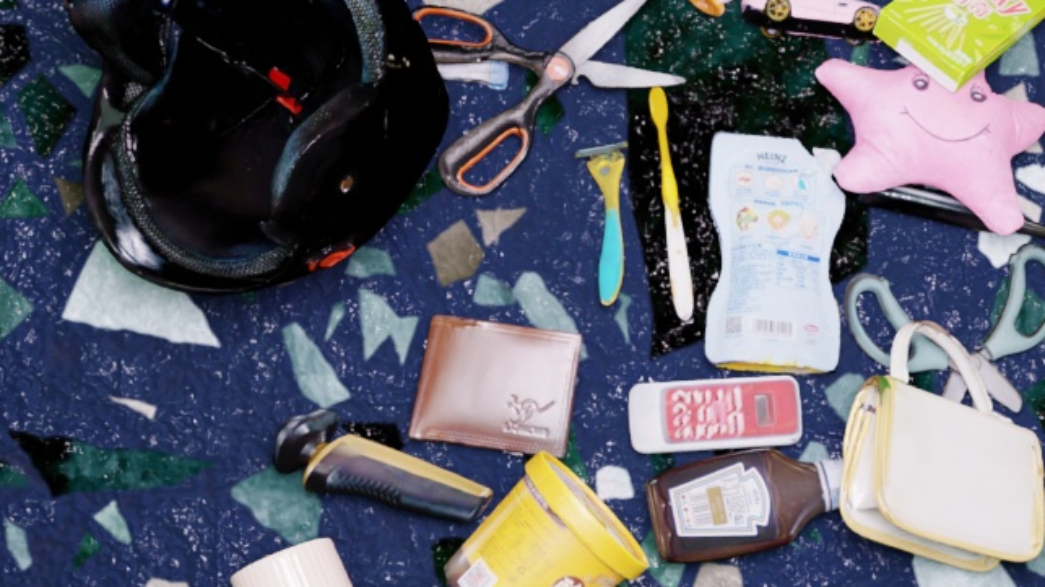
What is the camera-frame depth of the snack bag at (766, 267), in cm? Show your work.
Edge pixels: (778, 137), (772, 373)
Real size across the line of sight ≈ 18.8 cm
Apparent size = √((778 - 772)² + (373 - 137)²) = 236 px
Focal length ≈ 1490 px
Depth = focal length · real size / apparent size = 1490 · 18.8 / 236 = 118.7 cm
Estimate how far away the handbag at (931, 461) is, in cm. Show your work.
Edge pixels: (939, 324), (939, 562)
Real size across the line of sight ≈ 18.3 cm
Apparent size = 562 - 324 = 238 px
Depth = focal length · real size / apparent size = 1490 · 18.3 / 238 = 114.6 cm
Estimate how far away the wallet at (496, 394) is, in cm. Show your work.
Edge pixels: (419, 376), (574, 396)
Real size across the line of sight ≈ 12.1 cm
Apparent size = √((574 - 419)² + (396 - 376)²) = 156 px
Depth = focal length · real size / apparent size = 1490 · 12.1 / 156 = 115.6 cm
